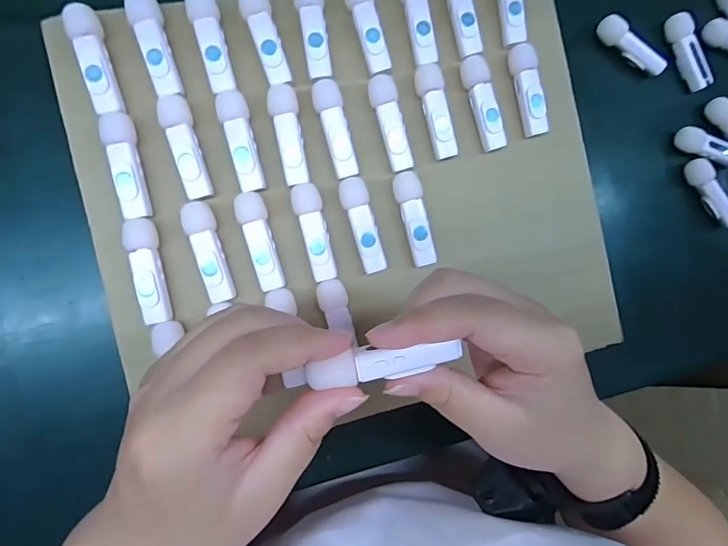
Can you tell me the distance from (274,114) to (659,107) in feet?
1.10

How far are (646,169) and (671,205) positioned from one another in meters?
0.04

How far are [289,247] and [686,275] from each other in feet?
1.20

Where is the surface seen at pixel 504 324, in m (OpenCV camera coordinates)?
(0.058, 0.021, 0.178)

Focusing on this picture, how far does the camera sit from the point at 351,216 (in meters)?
0.29

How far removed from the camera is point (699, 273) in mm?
395

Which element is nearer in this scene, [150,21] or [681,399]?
[150,21]

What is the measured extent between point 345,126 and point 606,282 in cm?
23.1

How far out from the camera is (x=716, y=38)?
0.38 meters

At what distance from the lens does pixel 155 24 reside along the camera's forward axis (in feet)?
0.87

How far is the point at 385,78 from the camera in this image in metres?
0.29

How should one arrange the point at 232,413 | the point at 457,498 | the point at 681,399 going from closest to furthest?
1. the point at 232,413
2. the point at 457,498
3. the point at 681,399

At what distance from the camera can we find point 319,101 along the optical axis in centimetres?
28.6

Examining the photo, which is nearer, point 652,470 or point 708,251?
point 652,470

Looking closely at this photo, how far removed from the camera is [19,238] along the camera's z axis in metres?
0.29

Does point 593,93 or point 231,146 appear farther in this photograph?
point 593,93

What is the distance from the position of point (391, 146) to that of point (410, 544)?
0.24m

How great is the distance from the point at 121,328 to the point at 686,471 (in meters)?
0.68

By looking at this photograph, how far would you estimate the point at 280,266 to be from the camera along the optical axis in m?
0.28

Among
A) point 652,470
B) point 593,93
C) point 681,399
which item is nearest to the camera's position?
point 652,470

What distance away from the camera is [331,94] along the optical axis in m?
0.29

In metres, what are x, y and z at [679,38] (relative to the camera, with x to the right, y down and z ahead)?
(0.268, -0.200, 0.365)

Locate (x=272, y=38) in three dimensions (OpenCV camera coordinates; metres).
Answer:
(-0.059, -0.151, 0.279)
